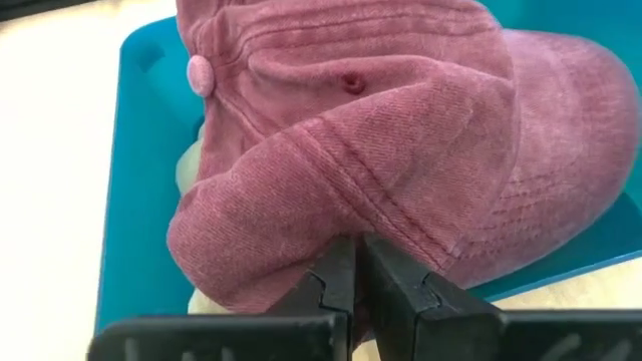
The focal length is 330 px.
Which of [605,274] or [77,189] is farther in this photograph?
[77,189]

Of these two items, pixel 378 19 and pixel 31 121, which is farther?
pixel 31 121

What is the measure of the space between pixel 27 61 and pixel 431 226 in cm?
35.8

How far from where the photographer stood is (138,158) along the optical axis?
0.153 meters

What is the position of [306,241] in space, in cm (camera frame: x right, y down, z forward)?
(-0.5, 1.8, 10.0)

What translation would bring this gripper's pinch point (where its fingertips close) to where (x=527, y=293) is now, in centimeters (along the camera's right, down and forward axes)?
(8.7, 3.3, 4.3)

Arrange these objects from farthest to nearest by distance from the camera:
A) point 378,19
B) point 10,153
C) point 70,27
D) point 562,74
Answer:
point 70,27
point 10,153
point 562,74
point 378,19

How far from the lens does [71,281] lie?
0.591 feet

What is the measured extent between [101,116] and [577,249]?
31.0 centimetres

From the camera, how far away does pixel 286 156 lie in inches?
3.71

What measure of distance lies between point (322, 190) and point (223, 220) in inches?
1.20

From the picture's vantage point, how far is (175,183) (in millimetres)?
173

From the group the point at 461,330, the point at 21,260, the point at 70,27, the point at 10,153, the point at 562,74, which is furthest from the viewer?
the point at 70,27

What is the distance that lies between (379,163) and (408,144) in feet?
0.034

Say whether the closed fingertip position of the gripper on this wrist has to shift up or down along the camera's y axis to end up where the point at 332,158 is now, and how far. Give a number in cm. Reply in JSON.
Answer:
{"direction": "up", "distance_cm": 2.6}

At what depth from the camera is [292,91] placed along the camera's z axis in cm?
11.1

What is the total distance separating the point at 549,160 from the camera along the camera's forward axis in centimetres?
12.3

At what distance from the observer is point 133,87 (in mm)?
167

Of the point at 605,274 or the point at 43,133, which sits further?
the point at 43,133

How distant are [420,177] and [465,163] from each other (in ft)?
0.055

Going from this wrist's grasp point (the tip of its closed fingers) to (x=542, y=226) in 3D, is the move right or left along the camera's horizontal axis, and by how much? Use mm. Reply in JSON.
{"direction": "right", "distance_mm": 74}

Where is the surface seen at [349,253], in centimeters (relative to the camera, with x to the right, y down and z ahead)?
(0.7, 1.8, 8.6)

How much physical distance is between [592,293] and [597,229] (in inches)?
1.31

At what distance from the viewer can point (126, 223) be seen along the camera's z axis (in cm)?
13.3

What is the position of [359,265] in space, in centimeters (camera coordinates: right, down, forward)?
(1.1, 2.5, 9.9)

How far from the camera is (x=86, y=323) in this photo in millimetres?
169

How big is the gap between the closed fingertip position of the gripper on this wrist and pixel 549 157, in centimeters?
8.3
